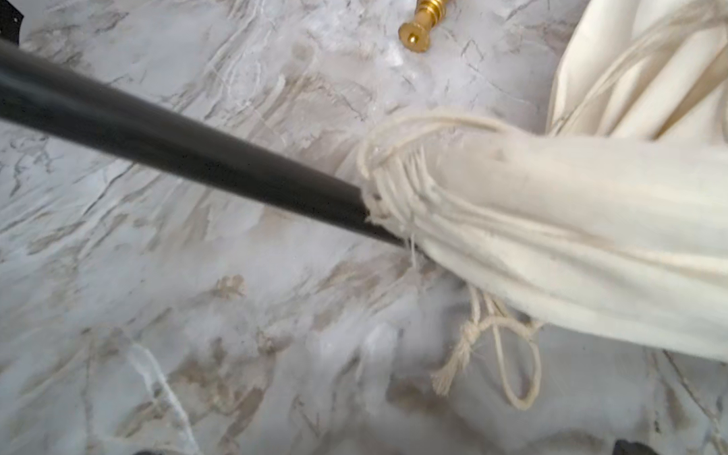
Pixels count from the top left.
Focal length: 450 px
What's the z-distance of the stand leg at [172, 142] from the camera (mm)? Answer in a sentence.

Its depth is about 95 millimeters.

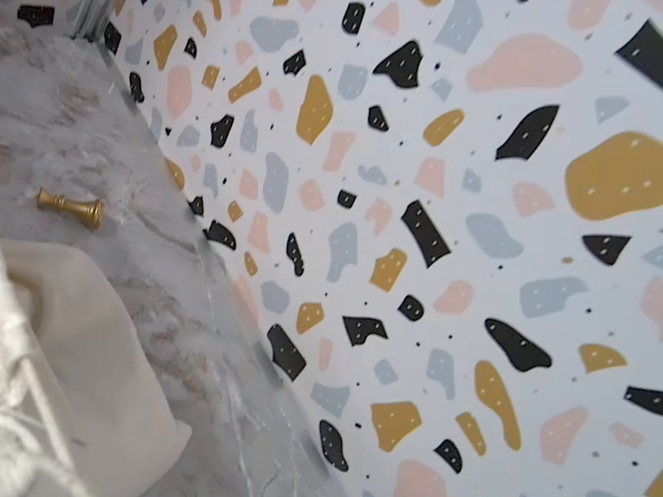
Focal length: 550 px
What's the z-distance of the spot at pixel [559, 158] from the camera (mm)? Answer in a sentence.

Its depth is about 483 millimeters.

